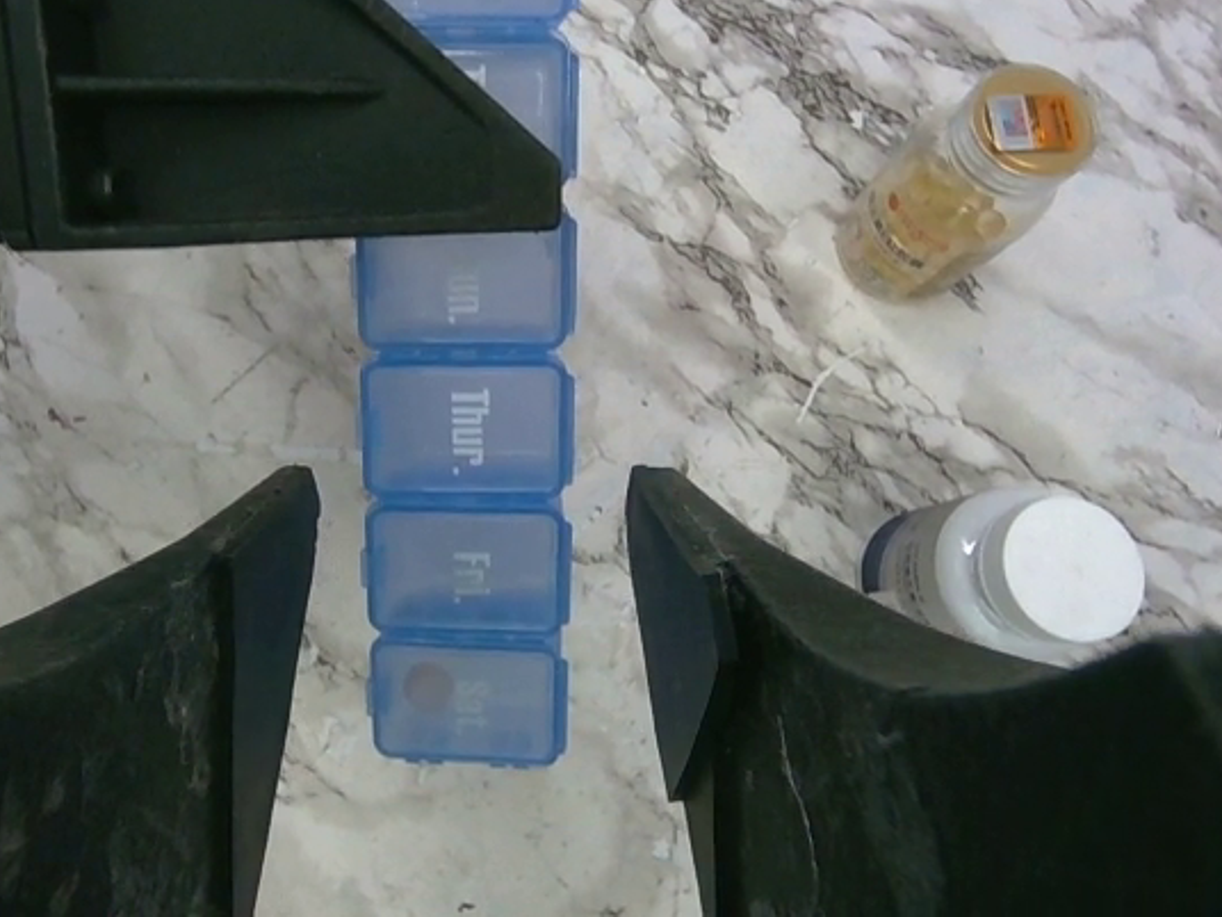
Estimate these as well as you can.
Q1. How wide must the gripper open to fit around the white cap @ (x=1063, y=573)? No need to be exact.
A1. 4 cm or so.

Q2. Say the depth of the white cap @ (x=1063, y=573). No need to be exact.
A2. 24 cm, roughly.

